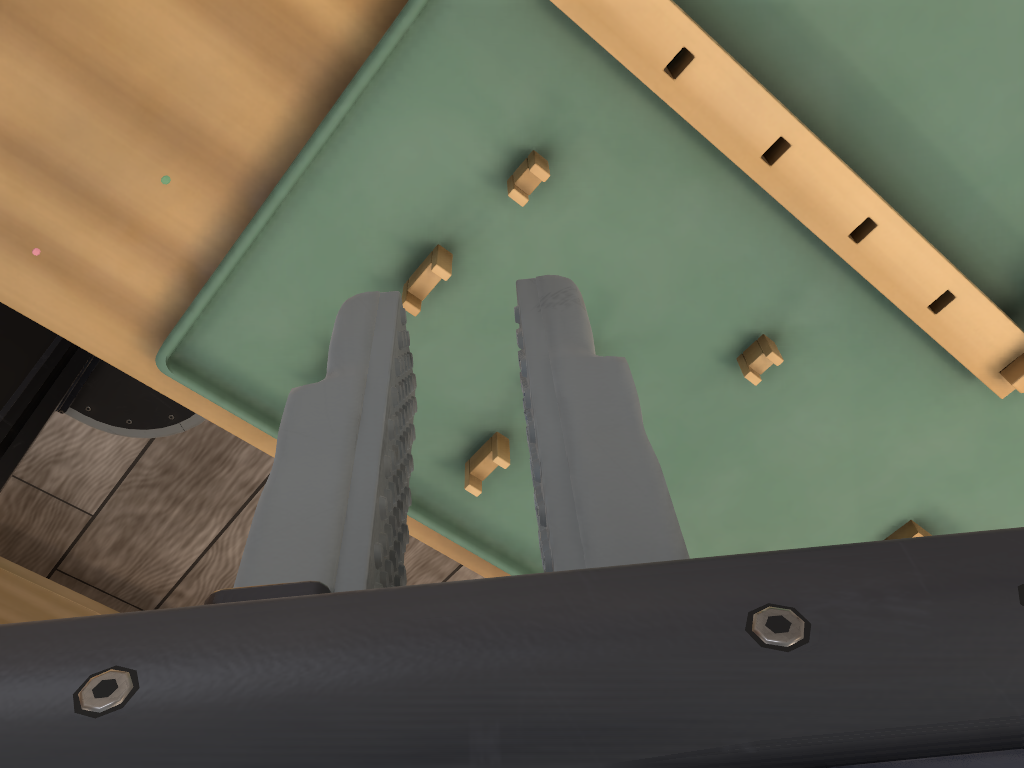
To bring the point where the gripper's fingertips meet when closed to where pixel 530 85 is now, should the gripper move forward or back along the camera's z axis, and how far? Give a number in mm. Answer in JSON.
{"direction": "forward", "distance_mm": 198}

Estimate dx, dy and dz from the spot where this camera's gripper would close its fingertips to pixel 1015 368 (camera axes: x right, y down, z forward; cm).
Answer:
(22.7, 0.2, 24.7)

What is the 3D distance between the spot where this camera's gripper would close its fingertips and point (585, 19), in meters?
0.209

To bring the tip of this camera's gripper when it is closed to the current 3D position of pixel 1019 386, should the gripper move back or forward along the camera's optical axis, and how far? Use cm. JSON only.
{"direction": "forward", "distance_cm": 24.4}

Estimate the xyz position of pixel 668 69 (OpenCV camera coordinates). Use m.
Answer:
(0.059, -0.118, 0.355)

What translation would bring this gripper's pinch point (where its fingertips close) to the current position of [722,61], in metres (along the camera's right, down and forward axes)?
(0.084, -0.108, 0.178)

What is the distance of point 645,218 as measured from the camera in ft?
1.288

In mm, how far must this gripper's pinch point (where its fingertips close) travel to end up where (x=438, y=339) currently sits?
259

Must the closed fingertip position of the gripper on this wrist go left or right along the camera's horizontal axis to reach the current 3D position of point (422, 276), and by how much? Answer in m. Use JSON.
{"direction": "left", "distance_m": 0.029}

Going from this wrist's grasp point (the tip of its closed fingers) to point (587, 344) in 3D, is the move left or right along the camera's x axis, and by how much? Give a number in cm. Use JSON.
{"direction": "right", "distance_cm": 1.9}

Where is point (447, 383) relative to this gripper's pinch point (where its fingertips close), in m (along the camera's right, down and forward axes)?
(-0.021, 0.008, 0.271)

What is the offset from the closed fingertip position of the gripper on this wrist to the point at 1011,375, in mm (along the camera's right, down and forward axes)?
(225, 5, 246)

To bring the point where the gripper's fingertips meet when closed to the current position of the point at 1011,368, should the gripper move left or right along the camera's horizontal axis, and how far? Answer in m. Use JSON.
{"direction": "right", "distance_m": 0.226}

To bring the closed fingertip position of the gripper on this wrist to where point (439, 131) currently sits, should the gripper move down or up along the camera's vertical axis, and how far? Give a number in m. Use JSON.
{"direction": "up", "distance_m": 0.091}

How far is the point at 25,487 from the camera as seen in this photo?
5.089ft

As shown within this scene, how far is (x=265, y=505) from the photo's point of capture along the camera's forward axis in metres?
0.109

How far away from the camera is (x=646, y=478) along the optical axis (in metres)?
0.108
